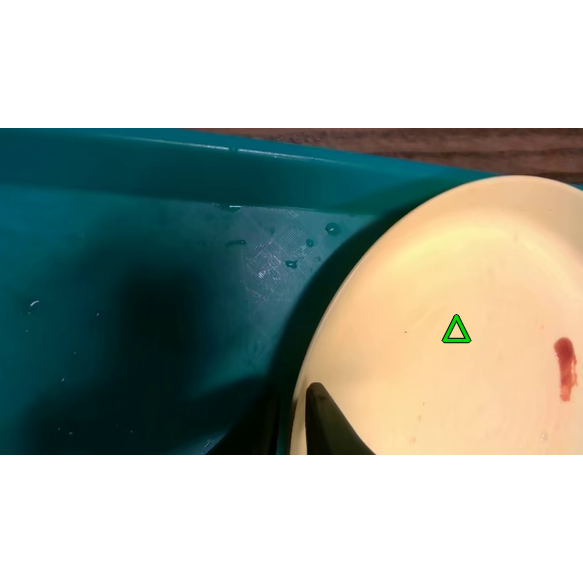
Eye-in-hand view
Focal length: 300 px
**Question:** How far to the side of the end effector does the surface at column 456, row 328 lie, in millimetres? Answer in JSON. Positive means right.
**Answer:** {"right_mm": 68}

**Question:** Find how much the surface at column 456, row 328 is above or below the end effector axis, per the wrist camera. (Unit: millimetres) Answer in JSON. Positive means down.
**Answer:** {"down_mm": -6}

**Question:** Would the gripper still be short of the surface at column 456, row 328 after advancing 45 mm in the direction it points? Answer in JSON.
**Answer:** {"estimate": false}

